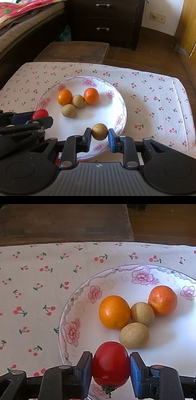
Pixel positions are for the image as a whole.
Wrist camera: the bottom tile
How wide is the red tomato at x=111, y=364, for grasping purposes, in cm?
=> About 2.9 centimeters across.
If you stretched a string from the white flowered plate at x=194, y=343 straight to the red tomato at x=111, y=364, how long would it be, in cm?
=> They're about 13.0 centimeters apart.
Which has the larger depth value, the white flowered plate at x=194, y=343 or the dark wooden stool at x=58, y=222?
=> The dark wooden stool is more distant.
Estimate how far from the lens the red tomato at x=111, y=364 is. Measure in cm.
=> Around 13.9 centimeters.
